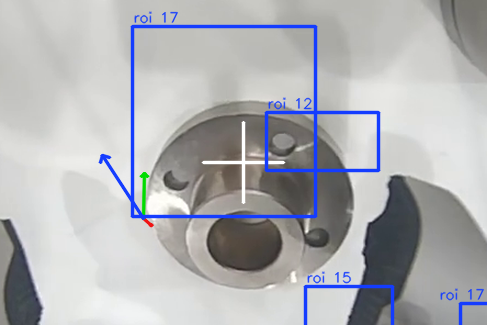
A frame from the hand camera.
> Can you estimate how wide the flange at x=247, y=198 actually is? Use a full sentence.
A gripper closing on the flange at x=247, y=198 needs an opening of about 5.4 centimeters.
